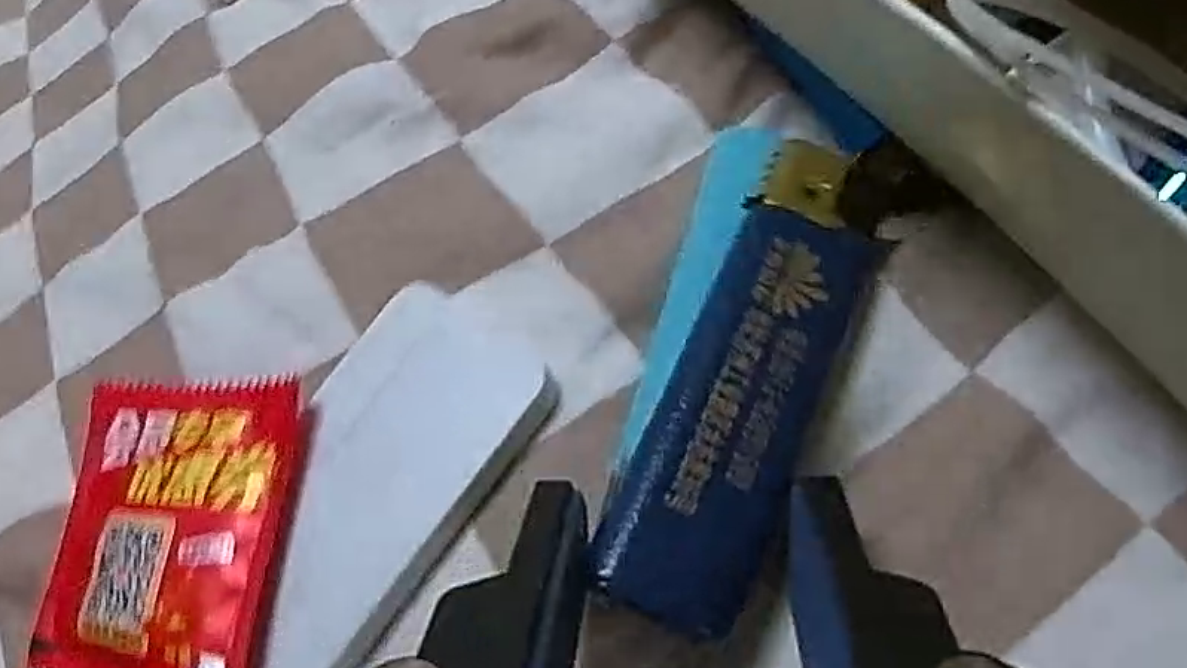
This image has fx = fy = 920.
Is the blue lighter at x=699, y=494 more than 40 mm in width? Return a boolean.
false

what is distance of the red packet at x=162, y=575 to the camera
roughly 136 mm

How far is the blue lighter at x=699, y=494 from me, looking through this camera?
roughly 116 mm

